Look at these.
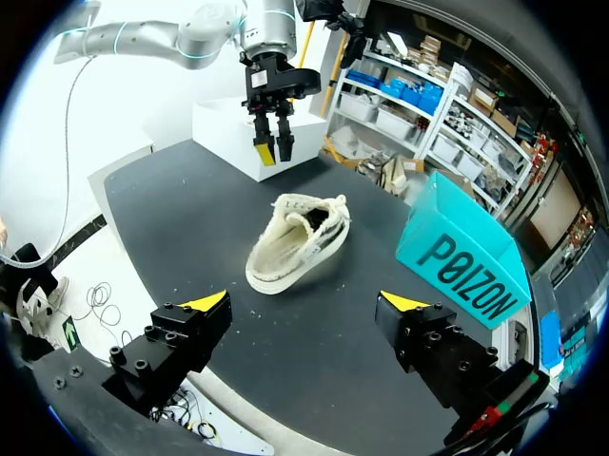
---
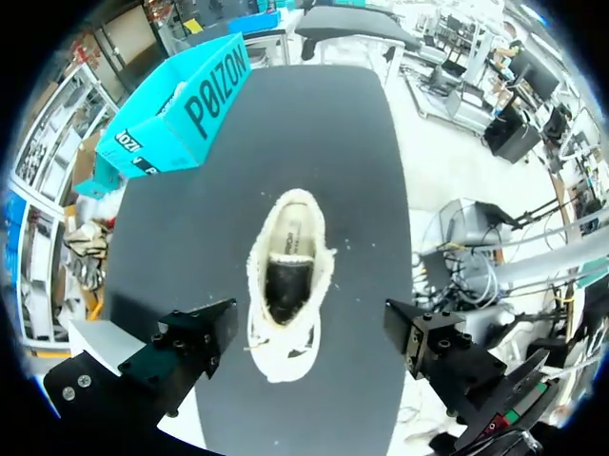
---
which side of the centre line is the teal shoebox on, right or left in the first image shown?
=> right
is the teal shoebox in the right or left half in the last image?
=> left
